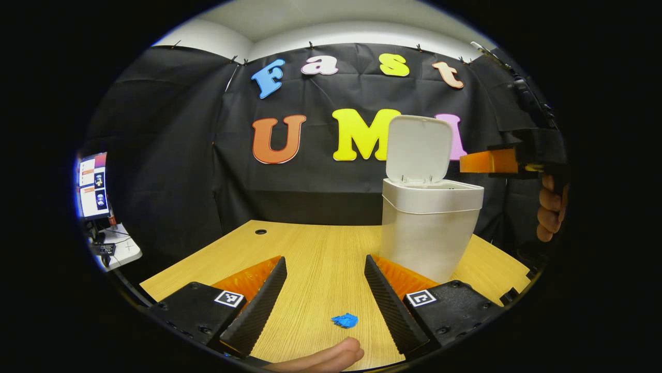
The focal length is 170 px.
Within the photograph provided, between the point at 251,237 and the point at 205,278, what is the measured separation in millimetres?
298

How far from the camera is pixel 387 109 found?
0.691 metres

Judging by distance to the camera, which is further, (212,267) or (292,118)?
(292,118)

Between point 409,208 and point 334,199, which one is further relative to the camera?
point 334,199

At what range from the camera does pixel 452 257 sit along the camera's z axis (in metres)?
0.241

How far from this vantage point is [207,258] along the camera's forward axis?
368 millimetres

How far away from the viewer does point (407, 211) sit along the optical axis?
238mm

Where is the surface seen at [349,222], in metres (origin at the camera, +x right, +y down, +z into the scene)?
(0.096, 0.166, 0.731)

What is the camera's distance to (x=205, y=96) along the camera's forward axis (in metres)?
0.584

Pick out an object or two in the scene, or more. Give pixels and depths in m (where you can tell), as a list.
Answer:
- wooden desk (315, 249): 0.504 m
- blue crumpled paper (345, 320)
- white bin (429, 227): 0.235 m

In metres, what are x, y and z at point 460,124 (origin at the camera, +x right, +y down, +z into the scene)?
(0.699, -0.394, 0.601)

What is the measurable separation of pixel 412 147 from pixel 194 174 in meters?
0.918

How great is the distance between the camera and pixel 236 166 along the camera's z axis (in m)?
0.747

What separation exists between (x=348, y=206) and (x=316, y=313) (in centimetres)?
53.1

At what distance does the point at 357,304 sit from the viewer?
0.856 ft

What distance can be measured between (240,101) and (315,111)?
0.447 meters

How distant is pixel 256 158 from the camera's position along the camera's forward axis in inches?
29.55

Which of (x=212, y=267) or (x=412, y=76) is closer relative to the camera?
(x=212, y=267)
